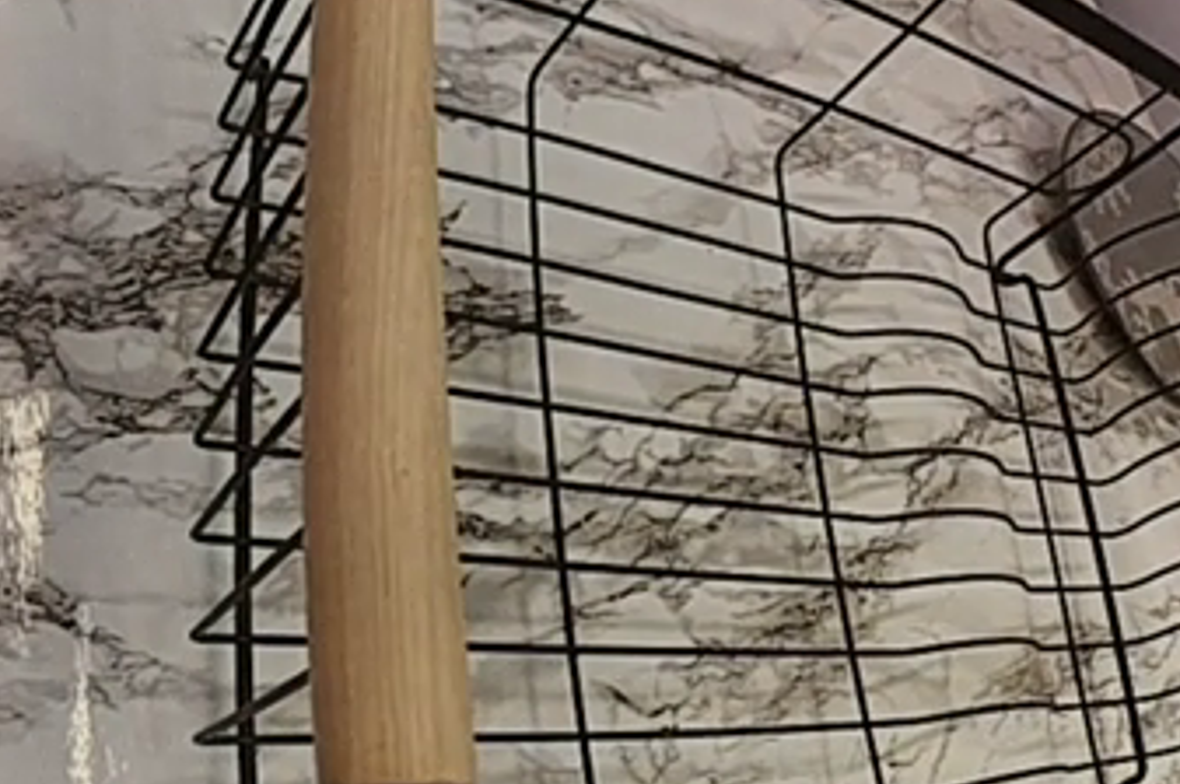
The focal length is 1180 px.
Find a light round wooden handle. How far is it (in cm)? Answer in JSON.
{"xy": [390, 656], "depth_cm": 12.3}
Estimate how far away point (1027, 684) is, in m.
0.48
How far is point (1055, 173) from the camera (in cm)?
66.1
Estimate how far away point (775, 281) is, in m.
0.49
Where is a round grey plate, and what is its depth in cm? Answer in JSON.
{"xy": [1150, 250], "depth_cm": 70.4}
